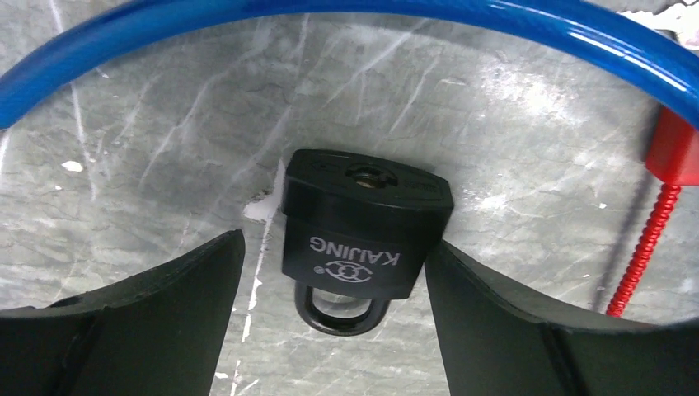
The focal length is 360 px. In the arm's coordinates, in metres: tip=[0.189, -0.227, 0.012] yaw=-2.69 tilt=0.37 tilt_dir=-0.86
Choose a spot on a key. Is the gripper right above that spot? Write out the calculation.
Key: pixel (677, 20)
Going straight down, the gripper lands at: (334, 242)
Error right in the image ≈ 0.102 m
Error up in the image ≈ 0.085 m
Image right, in the arm's axes = (cos(yaw), sin(yaw)) = (cos(-2.69), sin(-2.69)) = (-0.900, -0.436)
Image up, in the arm's axes = (-sin(yaw), cos(yaw)) = (0.436, -0.900)
Move = error right × image right + error up × image up = 0.102 × (-0.900, -0.436) + 0.085 × (0.436, -0.900) = (-0.055, -0.121) m
New position = tip + move = (0.189, -0.227) + (-0.055, -0.121) = (0.134, -0.348) m
Distance to move = √((-0.055)² + (-0.121)²) = 0.133 m
Lined up (within 0.02 m)? 0.133 ≥ 0.02, so no
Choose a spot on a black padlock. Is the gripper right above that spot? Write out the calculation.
Black padlock: pixel (368, 206)
Going straight down, the gripper lands at: (334, 242)
Error right in the image ≈ 0.014 m
Error up in the image ≈ 0.032 m
Image right, in the arm's axes = (cos(yaw), sin(yaw)) = (cos(-2.69), sin(-2.69)) = (-0.900, -0.436)
Image up, in the arm's axes = (-sin(yaw), cos(yaw)) = (0.436, -0.900)
Move = error right × image right + error up × image up = 0.014 × (-0.900, -0.436) + 0.032 × (0.436, -0.900) = (0.001, -0.035) m
New position = tip + move = (0.189, -0.227) + (0.001, -0.035) = (0.190, -0.262) m
Distance to move = √(0.001² + (-0.035)²) = 0.035 m
Lined up (within 0.02 m)? 0.035 ≥ 0.02, so no
